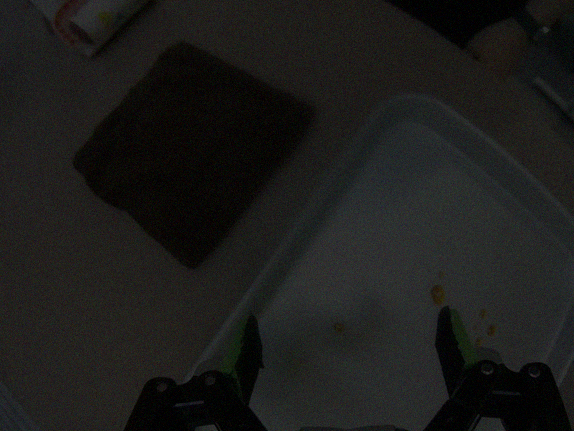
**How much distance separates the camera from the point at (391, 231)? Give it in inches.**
9.8 in

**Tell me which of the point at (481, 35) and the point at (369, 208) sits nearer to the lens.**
The point at (369, 208)

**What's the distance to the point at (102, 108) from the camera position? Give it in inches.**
10.7 in

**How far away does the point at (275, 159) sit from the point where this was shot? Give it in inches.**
10.1 in

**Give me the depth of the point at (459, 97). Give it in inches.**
10.6 in

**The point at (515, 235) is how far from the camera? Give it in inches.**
9.7 in

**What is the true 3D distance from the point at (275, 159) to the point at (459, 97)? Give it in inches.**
7.5 in

